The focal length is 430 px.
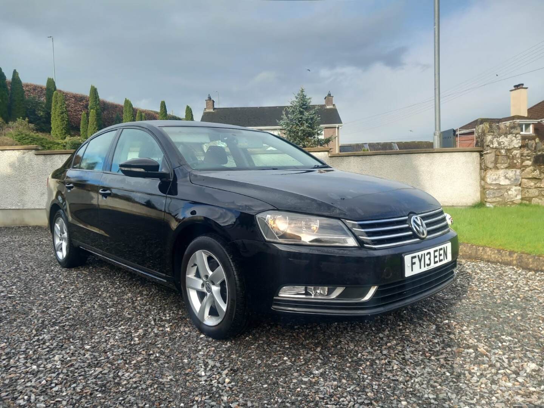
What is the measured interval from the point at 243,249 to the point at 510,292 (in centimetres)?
270

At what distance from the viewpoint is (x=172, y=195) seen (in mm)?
3129

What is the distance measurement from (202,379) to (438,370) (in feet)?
4.44

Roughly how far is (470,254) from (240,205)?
11.9 feet

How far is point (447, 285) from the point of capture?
9.89 feet

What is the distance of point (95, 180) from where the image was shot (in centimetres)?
416

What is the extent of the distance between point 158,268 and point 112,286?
1.20 metres

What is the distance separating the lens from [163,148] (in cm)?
345

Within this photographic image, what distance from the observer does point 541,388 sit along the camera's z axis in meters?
2.27

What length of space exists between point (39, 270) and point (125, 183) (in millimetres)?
2168

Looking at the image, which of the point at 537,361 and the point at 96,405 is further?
the point at 537,361

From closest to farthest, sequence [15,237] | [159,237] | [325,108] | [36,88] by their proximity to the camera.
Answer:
[159,237] < [15,237] < [36,88] < [325,108]

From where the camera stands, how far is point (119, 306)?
3639 millimetres

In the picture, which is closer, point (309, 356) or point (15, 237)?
point (309, 356)

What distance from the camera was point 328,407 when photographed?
6.91 feet

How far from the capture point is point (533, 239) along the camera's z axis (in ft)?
16.9

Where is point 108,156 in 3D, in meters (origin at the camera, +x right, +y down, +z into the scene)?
(-1.61, -0.47, 4.18)

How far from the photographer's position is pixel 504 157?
26.1 feet

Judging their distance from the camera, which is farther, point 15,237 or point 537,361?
point 15,237

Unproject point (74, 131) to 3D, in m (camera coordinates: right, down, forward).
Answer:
(-16.21, -5.98, 35.00)

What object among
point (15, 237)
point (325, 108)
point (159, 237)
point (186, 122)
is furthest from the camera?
point (325, 108)

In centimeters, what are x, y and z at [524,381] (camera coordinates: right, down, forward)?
(139, 98, 234)

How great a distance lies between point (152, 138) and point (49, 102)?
34.8 m
